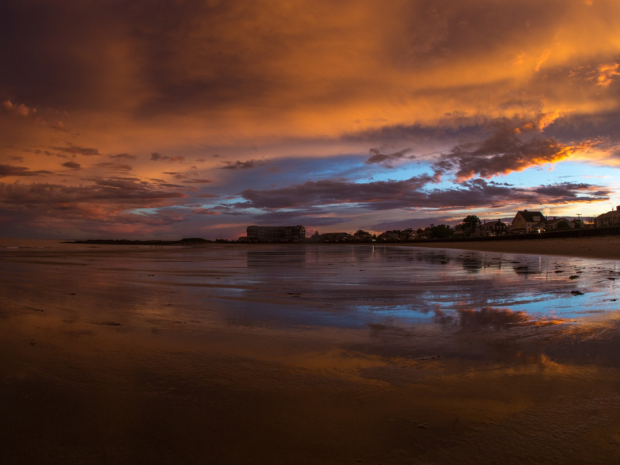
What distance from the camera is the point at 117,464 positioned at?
7.70 ft

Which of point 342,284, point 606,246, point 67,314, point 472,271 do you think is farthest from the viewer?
point 606,246

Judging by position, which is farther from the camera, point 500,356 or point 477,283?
point 477,283

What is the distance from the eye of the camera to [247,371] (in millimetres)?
4159

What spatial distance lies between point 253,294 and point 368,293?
3.11 metres

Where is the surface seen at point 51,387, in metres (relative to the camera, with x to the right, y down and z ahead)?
(-2.46, 1.47, 3.50)

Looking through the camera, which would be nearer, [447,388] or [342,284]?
[447,388]

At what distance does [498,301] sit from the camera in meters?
9.16

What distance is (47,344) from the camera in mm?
4843

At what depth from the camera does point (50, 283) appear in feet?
35.3

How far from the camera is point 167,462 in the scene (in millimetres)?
2396

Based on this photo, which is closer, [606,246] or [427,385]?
[427,385]

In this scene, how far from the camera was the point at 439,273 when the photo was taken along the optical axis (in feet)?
55.9

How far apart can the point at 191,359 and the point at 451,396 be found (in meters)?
2.83

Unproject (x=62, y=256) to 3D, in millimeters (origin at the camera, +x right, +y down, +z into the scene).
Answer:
(-19313, 1906, 28567)

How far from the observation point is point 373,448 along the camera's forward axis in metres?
2.69

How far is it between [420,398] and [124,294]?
804cm

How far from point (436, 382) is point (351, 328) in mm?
2487

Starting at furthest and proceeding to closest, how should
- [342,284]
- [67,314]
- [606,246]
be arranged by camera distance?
[606,246]
[342,284]
[67,314]

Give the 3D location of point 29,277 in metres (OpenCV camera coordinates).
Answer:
(-9.46, 1.52, 12.28)

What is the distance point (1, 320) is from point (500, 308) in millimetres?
9279

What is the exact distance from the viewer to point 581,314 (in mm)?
7328

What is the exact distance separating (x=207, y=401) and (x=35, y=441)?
1264mm
